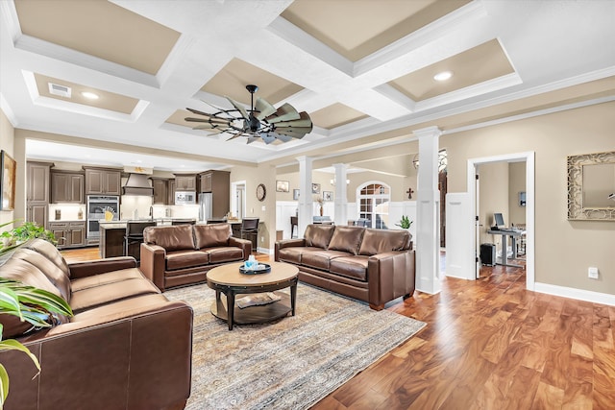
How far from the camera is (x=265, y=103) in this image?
2555 mm

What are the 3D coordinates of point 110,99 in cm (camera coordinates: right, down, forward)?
(-264, -141, 374)

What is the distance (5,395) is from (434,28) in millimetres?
2939

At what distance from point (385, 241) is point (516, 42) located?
102 inches

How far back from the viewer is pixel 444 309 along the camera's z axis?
10.9ft

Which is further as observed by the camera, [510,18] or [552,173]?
[552,173]

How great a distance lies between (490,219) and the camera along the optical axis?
6199 millimetres

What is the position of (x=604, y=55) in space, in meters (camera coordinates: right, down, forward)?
(2.58, -1.30, 2.42)

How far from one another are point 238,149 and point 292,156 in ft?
3.99

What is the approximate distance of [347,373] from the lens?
2.03 meters

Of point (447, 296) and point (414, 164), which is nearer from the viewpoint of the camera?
point (447, 296)

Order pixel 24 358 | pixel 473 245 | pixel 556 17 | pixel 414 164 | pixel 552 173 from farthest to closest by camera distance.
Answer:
pixel 414 164
pixel 473 245
pixel 552 173
pixel 556 17
pixel 24 358

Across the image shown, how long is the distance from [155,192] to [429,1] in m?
9.64

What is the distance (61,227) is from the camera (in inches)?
301

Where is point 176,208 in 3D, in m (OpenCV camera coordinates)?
(-4.63, 0.14, 9.87)

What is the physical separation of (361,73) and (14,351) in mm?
3042

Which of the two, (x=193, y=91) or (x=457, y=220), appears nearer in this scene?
(x=193, y=91)

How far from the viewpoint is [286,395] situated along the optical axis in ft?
5.92

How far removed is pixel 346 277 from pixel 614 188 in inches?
134

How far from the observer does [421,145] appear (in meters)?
4.13

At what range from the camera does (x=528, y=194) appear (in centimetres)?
399

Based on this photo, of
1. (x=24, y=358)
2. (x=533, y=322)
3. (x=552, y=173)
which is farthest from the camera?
(x=552, y=173)

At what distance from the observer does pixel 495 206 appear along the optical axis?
20.9ft
